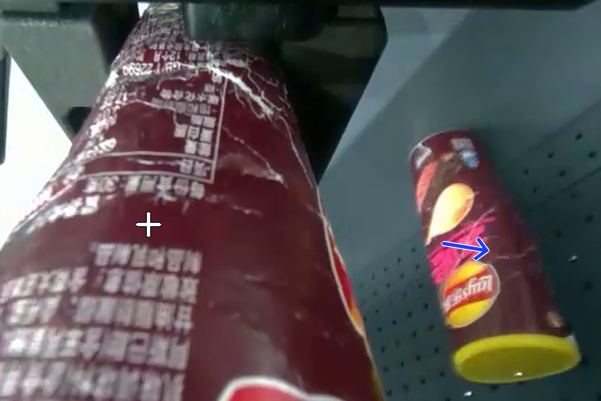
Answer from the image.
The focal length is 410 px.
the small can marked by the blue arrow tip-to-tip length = 20.1 centimeters
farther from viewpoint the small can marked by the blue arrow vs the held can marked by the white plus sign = the small can
